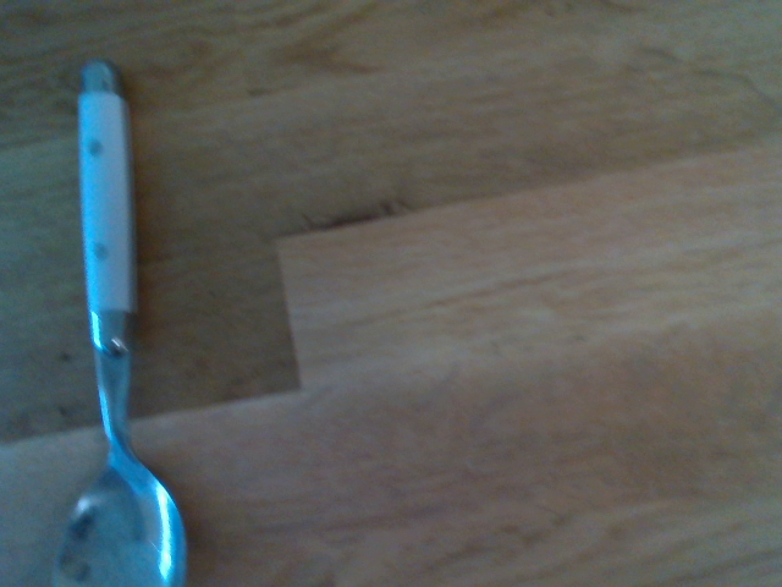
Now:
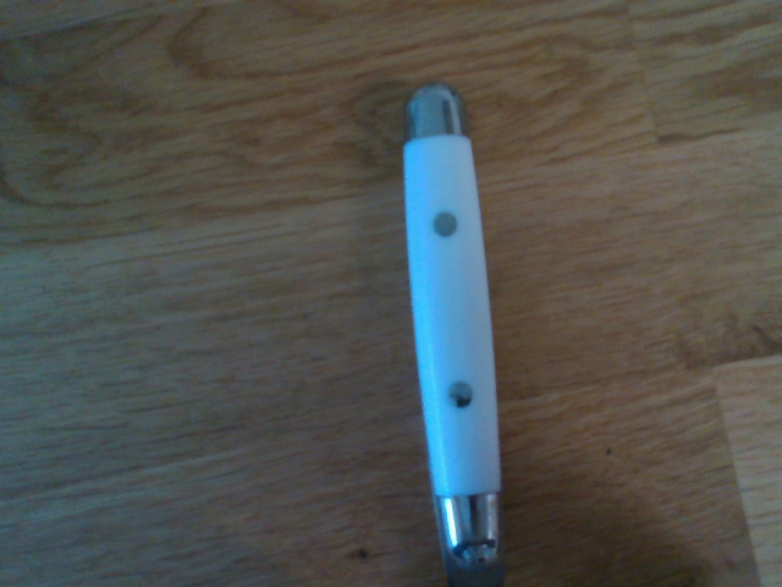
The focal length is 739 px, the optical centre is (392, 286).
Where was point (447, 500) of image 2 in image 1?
[94, 313]
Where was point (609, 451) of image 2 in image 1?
[212, 293]
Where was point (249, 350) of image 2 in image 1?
[3, 235]
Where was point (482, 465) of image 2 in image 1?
[110, 297]
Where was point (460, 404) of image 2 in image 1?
[99, 261]
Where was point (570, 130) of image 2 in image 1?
[197, 88]
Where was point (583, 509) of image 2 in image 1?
[193, 327]
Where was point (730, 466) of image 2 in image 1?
[283, 302]
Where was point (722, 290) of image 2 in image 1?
[286, 191]
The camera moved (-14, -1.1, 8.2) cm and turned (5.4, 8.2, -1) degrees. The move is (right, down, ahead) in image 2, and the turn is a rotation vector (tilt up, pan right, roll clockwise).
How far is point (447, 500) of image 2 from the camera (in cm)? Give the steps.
Same point in image 1: (94, 313)
Lens distortion: small
Corrected for the turn = (94, 313) rotated by (-5.4, -8.2, 1) degrees = (-42, 381)
Parallax in x = -42 − 447 = -489 px
Pixels from centre = -42 − 392 = -434 px
Depth = (focal length × move right − pixels from centre × move ahead) / parallax = (739 × (-14) − (-434) × 8.2) / (-489) = (-10346 − (-3558.8)) / (-489) = -6787.2 / (-489) = 13.9 cm
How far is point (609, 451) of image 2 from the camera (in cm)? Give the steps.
Same point in image 1: (212, 293)
Lens distortion: small
Corrected for the turn = (212, 293) rotated by (-5.4, -8.2, 1) degrees = (93, 361)
Parallax in x = 93 − 609 = -516 px
Pixels from centre = 93 − 392 = -299 px
Depth = (focal length × move right − pixels from centre × move ahead) / parallax = (739 × (-14) − (-299) × 8.2) / (-516) = (-10346 − (-2451.8)) / (-516) = -7894.2 / (-516) = 15.3 cm
